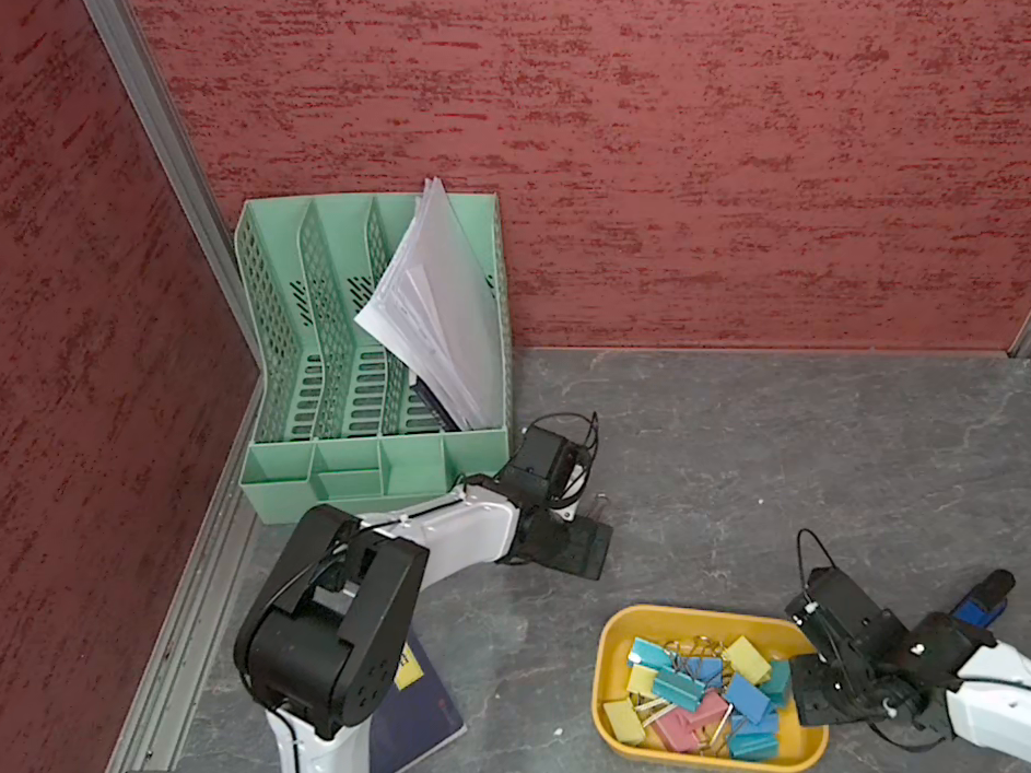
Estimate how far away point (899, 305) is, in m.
1.204
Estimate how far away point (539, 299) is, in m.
1.191
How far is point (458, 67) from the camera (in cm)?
92.0
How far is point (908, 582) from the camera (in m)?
0.994
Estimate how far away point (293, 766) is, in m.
0.569
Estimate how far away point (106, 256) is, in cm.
87.6
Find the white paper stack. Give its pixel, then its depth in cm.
(438, 308), 96.1 cm
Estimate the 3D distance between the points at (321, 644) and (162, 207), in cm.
72.9
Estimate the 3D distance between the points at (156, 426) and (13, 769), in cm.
40.0
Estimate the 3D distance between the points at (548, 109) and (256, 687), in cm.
71.7
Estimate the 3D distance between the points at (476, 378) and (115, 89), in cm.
52.5
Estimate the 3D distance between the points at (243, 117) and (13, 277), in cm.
35.0
